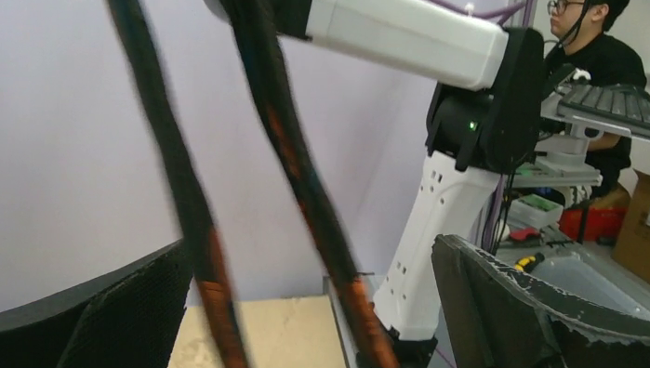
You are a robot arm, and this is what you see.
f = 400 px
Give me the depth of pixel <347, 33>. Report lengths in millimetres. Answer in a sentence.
In camera coordinates, pixel <347, 33> has a depth of 278 millimetres.
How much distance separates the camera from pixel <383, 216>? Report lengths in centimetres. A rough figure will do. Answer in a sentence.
In this image, the depth of pixel <383, 216> is roughly 75 centimetres.
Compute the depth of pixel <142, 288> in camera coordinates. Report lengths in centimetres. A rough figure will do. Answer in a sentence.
Seen from the camera, pixel <142, 288> lies at a depth of 11 centimetres.
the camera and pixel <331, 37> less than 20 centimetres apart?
No
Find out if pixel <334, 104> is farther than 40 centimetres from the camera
Yes
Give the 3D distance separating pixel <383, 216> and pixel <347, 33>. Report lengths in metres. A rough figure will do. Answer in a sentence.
In the real scene, pixel <383, 216> and pixel <347, 33> are separated by 0.51 metres, point to point.
